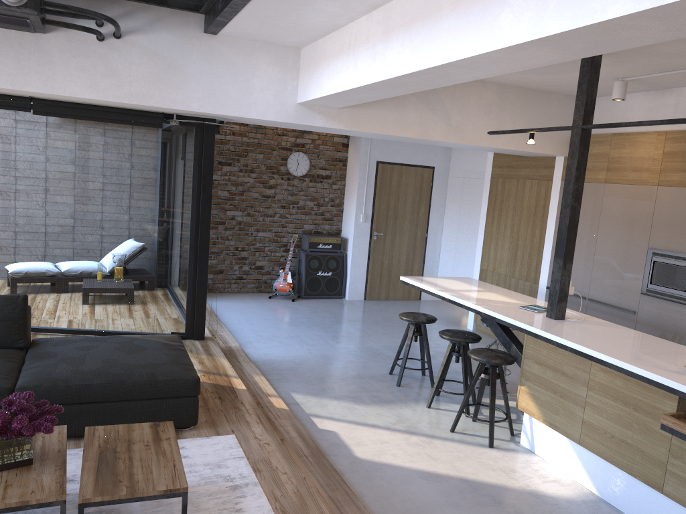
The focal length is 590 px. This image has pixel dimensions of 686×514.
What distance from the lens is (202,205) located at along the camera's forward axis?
17.7 ft

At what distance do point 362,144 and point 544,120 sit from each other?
3.20 metres

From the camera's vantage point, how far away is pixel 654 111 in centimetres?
550

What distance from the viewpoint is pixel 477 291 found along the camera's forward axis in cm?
542

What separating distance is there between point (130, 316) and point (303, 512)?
129 inches

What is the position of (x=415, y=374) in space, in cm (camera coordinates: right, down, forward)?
(70, 105, 578)

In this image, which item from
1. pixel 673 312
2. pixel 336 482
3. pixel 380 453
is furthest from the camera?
pixel 673 312

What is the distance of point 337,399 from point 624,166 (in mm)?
3453

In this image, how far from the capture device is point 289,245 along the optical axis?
9.04 m

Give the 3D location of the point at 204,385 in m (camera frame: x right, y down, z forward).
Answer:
(-1.04, 0.89, 4.46)

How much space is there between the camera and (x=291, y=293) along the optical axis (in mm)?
8630

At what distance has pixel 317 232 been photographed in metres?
9.18

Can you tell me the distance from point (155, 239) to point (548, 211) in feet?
13.6

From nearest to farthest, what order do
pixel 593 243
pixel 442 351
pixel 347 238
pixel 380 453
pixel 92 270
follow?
1. pixel 380 453
2. pixel 92 270
3. pixel 593 243
4. pixel 442 351
5. pixel 347 238

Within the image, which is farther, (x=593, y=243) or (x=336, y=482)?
(x=593, y=243)

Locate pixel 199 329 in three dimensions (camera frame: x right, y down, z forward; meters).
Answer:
(-1.35, 0.60, 5.58)

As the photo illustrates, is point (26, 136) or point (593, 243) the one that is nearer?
point (26, 136)

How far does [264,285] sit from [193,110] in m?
4.51

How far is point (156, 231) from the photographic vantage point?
17.9ft

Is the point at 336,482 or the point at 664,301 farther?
the point at 664,301

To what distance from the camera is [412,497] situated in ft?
11.5

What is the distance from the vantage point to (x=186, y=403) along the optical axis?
3.62 metres

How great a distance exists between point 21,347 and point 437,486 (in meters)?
2.80
